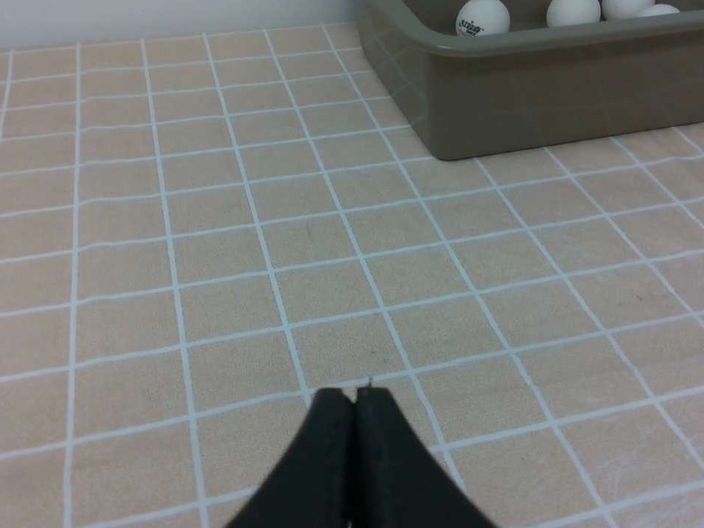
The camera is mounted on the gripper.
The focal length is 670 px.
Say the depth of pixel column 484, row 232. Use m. 0.362
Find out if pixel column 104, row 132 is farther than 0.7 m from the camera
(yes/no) no
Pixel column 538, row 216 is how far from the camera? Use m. 0.375
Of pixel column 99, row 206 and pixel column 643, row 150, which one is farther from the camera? pixel column 643, row 150
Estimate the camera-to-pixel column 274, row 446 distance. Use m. 0.260
